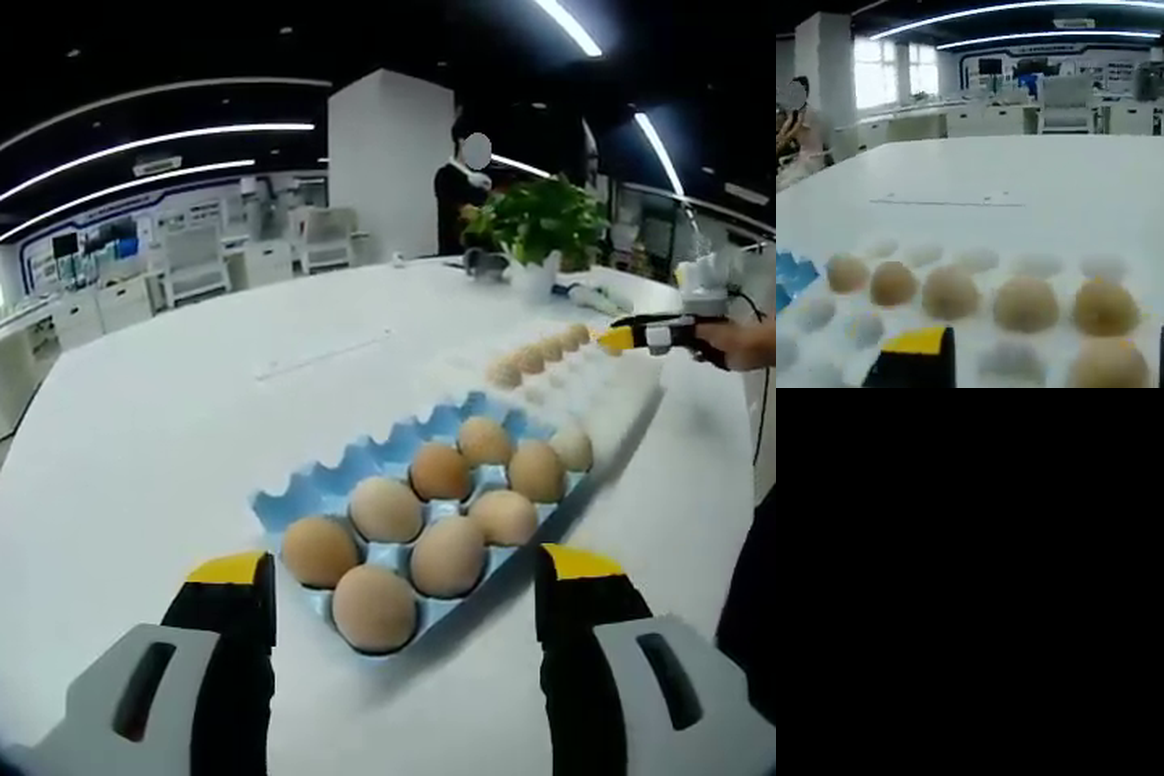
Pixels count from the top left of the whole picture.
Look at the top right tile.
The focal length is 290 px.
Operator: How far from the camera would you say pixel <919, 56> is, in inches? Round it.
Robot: 246 inches
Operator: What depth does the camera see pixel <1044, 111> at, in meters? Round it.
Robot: 2.38 meters
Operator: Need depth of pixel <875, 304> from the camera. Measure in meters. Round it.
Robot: 0.20 meters
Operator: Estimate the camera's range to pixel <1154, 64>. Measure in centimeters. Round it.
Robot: 508 centimeters
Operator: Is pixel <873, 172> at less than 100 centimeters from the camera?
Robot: Yes
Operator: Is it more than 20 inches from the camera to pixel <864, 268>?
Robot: No
